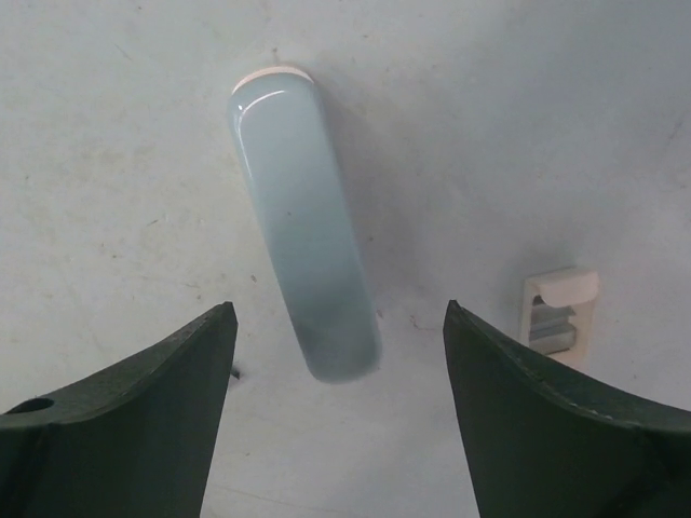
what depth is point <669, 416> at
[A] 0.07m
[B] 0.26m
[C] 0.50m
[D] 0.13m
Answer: [A]
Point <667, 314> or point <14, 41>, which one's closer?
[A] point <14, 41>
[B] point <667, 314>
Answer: [A]
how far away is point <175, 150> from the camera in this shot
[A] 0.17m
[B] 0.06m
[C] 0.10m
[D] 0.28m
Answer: [A]
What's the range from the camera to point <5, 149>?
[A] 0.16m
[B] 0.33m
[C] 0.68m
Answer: [A]
